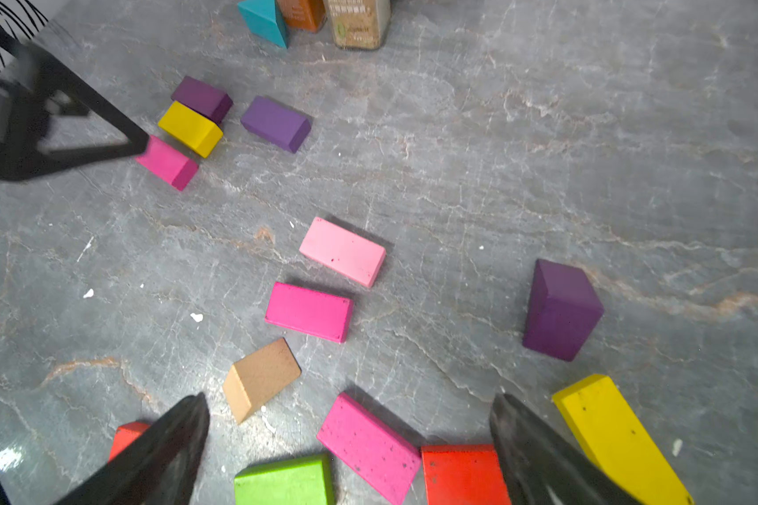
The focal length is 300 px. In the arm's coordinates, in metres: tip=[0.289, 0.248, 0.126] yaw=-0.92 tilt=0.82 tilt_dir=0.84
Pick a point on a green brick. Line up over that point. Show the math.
Green brick: at (285, 480)
Spot straight below the gripper: (384, 378)
Offset right in the image ≈ -0.062 m
Offset up in the image ≈ -0.055 m
Image right, in the arm's axes = (cos(yaw), sin(yaw)) = (cos(-0.92), sin(-0.92)) = (0.606, -0.796)
Image up, in the arm's axes = (-sin(yaw), cos(yaw)) = (0.796, 0.606)
Move = offset right × image right + offset up × image up = -0.062 × (0.606, -0.796) + (-0.055) × (0.796, 0.606) = (-0.081, 0.016) m
Goal = tip + move = (0.289, 0.248) + (-0.081, 0.016) = (0.208, 0.264) m
Length of the move = √((-0.081)² + 0.016²) = 0.083 m
Already lined up (within 0.02 m)? 0.083 ≥ 0.02, so no
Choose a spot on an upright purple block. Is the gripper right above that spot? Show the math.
Upright purple block: at (560, 308)
Spot straight below the gripper: (384, 378)
Offset right in the image ≈ 0.106 m
Offset up in the image ≈ 0.039 m
Image right, in the arm's axes = (cos(yaw), sin(yaw)) = (cos(-0.92), sin(-0.92)) = (0.606, -0.796)
Image up, in the arm's axes = (-sin(yaw), cos(yaw)) = (0.796, 0.606)
Move = offset right × image right + offset up × image up = 0.106 × (0.606, -0.796) + 0.039 × (0.796, 0.606) = (0.095, -0.061) m
Goal = tip + move = (0.289, 0.248) + (0.095, -0.061) = (0.384, 0.187) m
Length of the move = √(0.095² + (-0.061)²) = 0.113 m
Lined up (within 0.02 m)? 0.113 ≥ 0.02, so no
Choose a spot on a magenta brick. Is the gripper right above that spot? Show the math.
Magenta brick: at (368, 446)
Spot straight below the gripper: (384, 378)
Offset right in the image ≈ -0.010 m
Offset up in the image ≈ -0.035 m
Image right, in the arm's axes = (cos(yaw), sin(yaw)) = (cos(-0.92), sin(-0.92)) = (0.606, -0.796)
Image up, in the arm's axes = (-sin(yaw), cos(yaw)) = (0.796, 0.606)
Move = offset right × image right + offset up × image up = -0.010 × (0.606, -0.796) + (-0.035) × (0.796, 0.606) = (-0.034, -0.013) m
Goal = tip + move = (0.289, 0.248) + (-0.034, -0.013) = (0.255, 0.235) m
Length of the move = √((-0.034)² + (-0.013)²) = 0.036 m
Lined up (within 0.02 m)? 0.036 ≥ 0.02, so no
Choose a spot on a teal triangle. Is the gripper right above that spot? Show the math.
Teal triangle: at (264, 17)
Spot straight below the gripper: (384, 378)
Offset right in the image ≈ -0.104 m
Offset up in the image ≈ 0.304 m
Image right, in the arm's axes = (cos(yaw), sin(yaw)) = (cos(-0.92), sin(-0.92)) = (0.606, -0.796)
Image up, in the arm's axes = (-sin(yaw), cos(yaw)) = (0.796, 0.606)
Move = offset right × image right + offset up × image up = -0.104 × (0.606, -0.796) + 0.304 × (0.796, 0.606) = (0.179, 0.267) m
Goal = tip + move = (0.289, 0.248) + (0.179, 0.267) = (0.468, 0.515) m
Length of the move = √(0.179² + 0.267²) = 0.321 m
Lined up (within 0.02 m)? 0.321 ≥ 0.02, so no
